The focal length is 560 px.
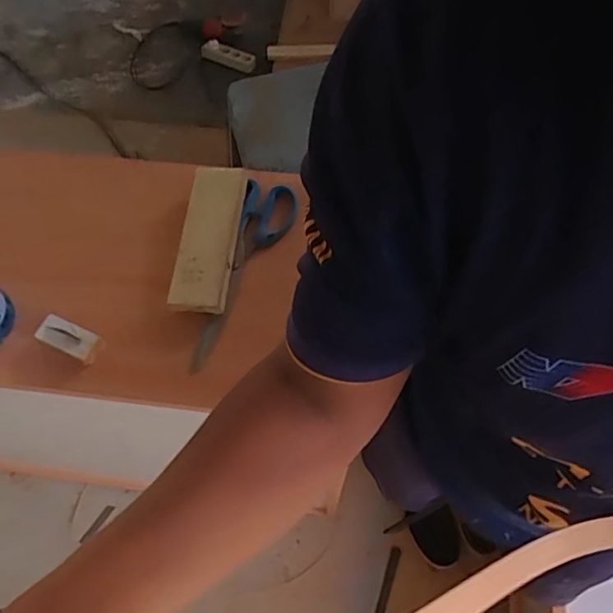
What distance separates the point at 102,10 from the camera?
2.097m

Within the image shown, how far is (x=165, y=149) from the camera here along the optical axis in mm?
1712

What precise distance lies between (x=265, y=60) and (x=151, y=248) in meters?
1.603

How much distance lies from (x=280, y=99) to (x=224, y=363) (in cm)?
93.2

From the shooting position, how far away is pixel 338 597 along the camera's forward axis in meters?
1.256

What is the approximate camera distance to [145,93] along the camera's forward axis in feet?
6.402

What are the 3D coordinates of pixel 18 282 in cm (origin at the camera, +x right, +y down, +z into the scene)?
(-28.2, -2.4, 55.2)

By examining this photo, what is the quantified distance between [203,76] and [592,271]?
2.015 meters

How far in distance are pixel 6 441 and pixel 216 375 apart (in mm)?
1091

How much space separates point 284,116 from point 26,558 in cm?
124.9

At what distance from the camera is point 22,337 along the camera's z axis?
0.534 meters

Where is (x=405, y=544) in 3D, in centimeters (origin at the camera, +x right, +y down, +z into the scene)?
(23.0, 55.3, 131.2)

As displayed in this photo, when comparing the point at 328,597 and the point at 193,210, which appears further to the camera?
the point at 328,597

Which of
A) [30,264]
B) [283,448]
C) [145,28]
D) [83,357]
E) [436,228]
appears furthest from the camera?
[145,28]

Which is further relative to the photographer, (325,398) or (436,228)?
(325,398)

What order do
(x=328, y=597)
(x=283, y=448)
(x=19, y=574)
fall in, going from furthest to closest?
(x=19, y=574) > (x=328, y=597) > (x=283, y=448)

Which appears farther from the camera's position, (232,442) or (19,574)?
(19,574)

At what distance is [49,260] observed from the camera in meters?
0.572

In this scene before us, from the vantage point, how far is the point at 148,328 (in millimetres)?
524

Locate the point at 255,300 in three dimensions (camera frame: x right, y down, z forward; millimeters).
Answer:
(-46, -6, 507)

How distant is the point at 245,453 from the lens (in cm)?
33.6

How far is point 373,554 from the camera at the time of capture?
4.286 ft

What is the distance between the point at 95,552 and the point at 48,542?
131.8 centimetres
